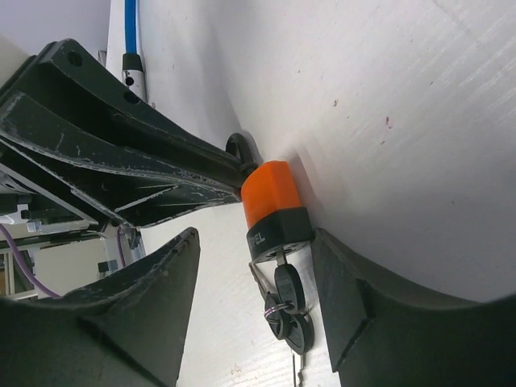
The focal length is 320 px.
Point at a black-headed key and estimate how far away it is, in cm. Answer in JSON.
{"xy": [287, 280], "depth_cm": 15.0}
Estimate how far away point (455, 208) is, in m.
0.098
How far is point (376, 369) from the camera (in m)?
0.072
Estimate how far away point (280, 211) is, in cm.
14.2
